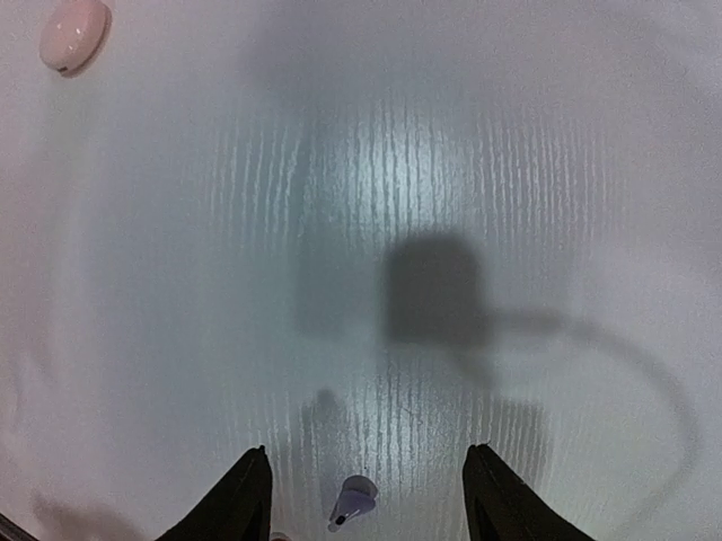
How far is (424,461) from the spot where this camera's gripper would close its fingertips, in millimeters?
74

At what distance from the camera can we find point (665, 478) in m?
0.141

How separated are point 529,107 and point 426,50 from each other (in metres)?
0.048

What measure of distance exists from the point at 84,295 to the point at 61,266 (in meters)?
0.025

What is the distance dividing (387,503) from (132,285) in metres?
0.161

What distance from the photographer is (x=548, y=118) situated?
0.135 metres

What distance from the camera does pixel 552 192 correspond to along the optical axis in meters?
0.138

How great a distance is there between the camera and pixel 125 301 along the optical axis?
0.545 feet

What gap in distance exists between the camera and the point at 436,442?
6.01 inches

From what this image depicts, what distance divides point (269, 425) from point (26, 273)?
182 millimetres

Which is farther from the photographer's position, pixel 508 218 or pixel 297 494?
pixel 297 494

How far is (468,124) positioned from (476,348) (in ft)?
0.291

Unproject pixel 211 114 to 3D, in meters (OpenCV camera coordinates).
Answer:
(-0.067, -0.069, 0.152)

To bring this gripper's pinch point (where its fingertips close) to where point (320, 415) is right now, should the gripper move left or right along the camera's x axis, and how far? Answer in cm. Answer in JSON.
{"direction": "left", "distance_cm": 1.9}

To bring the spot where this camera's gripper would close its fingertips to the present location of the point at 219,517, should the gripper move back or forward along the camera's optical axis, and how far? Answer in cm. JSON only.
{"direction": "back", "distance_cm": 3.3}

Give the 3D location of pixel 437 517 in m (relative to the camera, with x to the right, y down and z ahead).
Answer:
(0.036, 0.119, 0.156)

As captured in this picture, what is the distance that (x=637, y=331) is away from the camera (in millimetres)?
138

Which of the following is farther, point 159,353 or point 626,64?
point 159,353

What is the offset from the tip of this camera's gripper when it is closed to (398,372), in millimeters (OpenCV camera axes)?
(13, -11, 59)

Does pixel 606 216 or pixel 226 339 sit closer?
pixel 606 216

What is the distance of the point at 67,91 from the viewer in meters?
0.162

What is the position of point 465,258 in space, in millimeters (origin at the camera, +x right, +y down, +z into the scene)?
(39, -4, 145)

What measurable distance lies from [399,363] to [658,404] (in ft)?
0.426

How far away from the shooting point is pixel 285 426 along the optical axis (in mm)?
160

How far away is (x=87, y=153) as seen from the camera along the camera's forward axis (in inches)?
6.41
